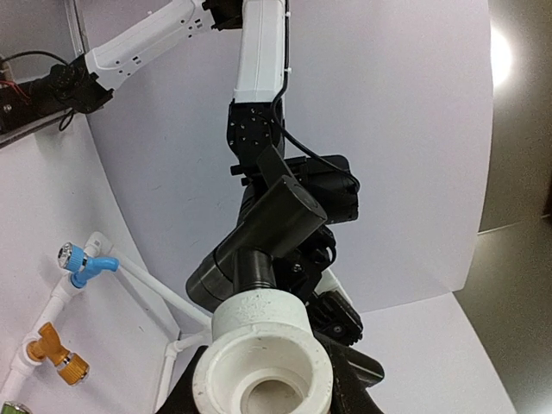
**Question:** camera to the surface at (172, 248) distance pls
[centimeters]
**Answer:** roughly 74.9 centimeters

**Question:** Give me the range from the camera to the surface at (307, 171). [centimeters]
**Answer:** roughly 29.6 centimeters

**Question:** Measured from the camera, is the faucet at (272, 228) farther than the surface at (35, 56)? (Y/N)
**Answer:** N

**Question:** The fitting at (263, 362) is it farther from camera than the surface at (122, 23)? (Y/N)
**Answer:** N

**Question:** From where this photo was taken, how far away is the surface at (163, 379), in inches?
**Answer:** roughly 26.2 inches

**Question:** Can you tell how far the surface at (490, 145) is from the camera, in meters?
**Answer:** roughly 0.622 meters

